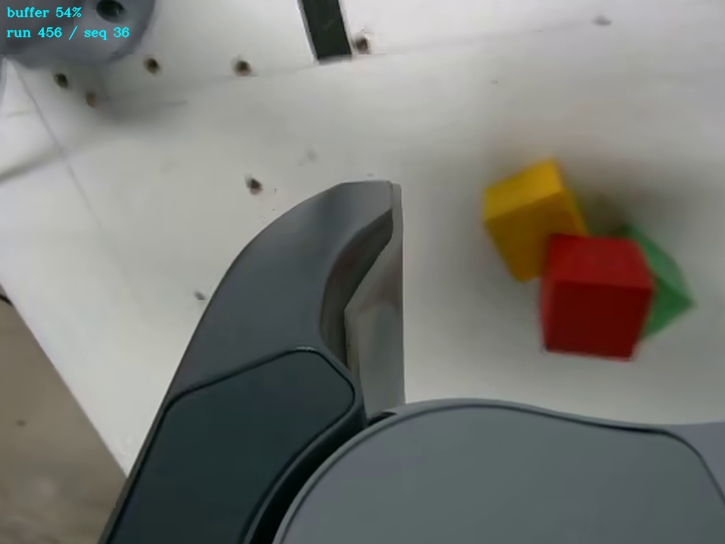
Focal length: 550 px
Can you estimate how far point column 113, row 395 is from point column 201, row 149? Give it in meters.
0.250 m
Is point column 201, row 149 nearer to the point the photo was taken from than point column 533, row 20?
no
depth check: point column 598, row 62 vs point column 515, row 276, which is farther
point column 515, row 276
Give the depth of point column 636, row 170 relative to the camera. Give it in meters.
0.260 m
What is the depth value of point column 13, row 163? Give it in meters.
0.347 m
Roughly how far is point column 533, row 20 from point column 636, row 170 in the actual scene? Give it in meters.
0.089 m
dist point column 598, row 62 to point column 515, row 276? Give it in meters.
0.109 m
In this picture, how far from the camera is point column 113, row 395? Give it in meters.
0.453 m
